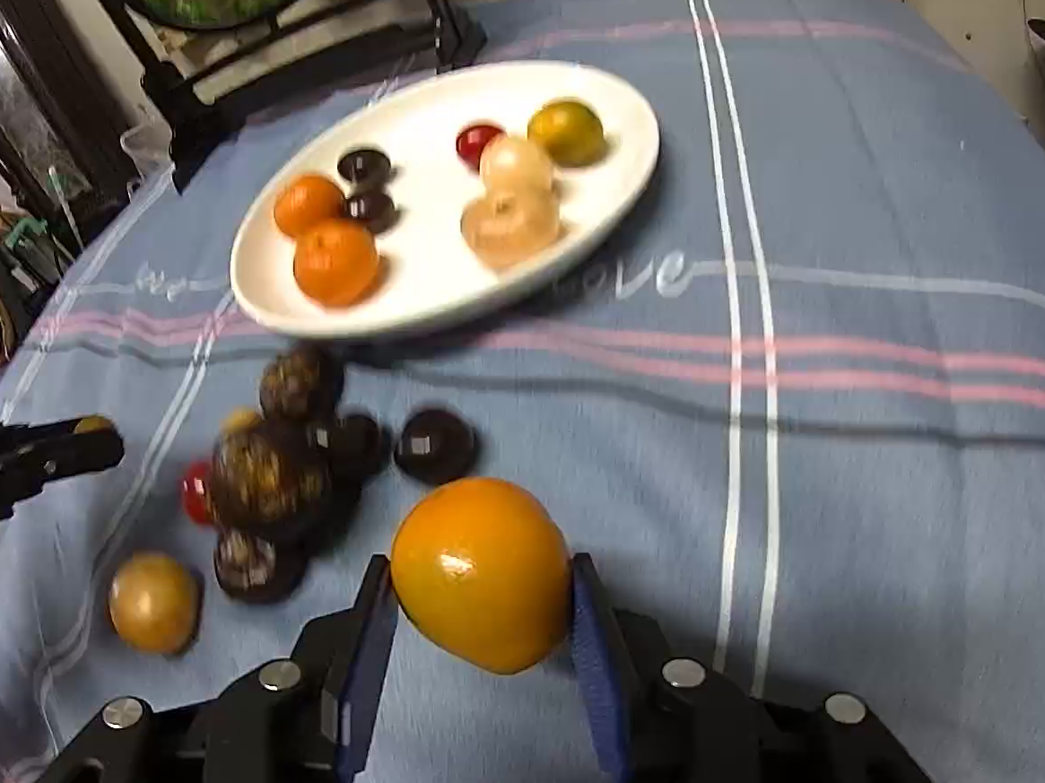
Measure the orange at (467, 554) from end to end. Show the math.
Physical span ≈ 4.4 cm
Opposite edges: (417, 505), (560, 647)
Span in the image = √((560 − 417)² + (647 − 505)²) = 202 px
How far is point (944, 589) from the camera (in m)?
0.12
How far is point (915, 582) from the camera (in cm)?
12.4
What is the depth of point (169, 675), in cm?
20.0
